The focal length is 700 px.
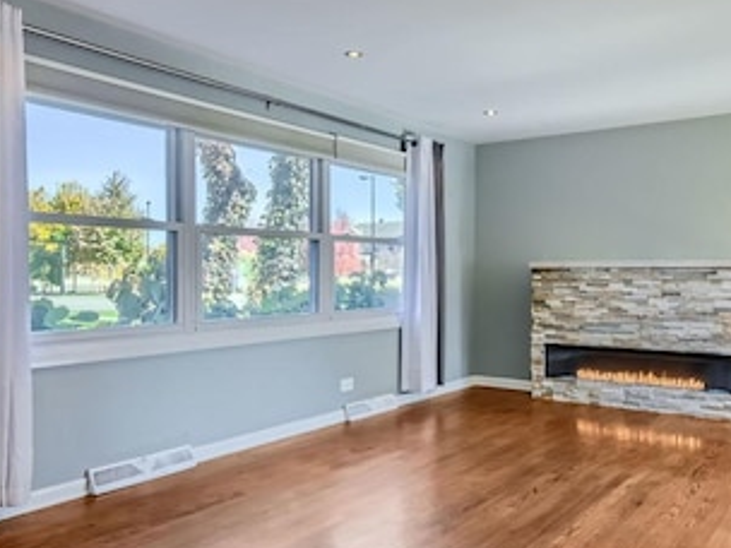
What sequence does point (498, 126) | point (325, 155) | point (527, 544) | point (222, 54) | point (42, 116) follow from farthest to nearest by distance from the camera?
point (498, 126) → point (325, 155) → point (222, 54) → point (42, 116) → point (527, 544)

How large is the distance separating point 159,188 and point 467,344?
4091 millimetres

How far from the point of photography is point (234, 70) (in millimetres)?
4631

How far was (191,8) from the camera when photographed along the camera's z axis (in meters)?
3.61

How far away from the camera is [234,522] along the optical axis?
3.46m

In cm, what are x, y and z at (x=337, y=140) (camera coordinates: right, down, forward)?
(-21, -107, 554)

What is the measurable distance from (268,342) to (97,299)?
4.36 ft

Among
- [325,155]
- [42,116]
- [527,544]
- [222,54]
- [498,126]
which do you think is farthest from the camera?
[498,126]

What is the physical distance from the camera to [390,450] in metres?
4.78

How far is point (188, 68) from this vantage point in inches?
171

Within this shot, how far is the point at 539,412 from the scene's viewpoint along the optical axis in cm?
601

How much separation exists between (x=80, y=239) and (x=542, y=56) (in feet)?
9.70

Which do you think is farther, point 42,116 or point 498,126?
point 498,126

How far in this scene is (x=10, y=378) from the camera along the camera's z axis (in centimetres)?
337

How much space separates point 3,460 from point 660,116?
551cm

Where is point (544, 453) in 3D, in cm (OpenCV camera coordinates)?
(120, 119, 467)

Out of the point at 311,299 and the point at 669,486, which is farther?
the point at 311,299

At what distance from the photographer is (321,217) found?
18.0 feet

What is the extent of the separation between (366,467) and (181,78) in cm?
266

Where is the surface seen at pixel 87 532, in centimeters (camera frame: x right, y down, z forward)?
(-130, 121, 338)

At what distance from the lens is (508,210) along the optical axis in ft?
23.6

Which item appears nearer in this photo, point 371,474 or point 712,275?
point 371,474

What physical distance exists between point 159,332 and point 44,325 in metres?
0.70
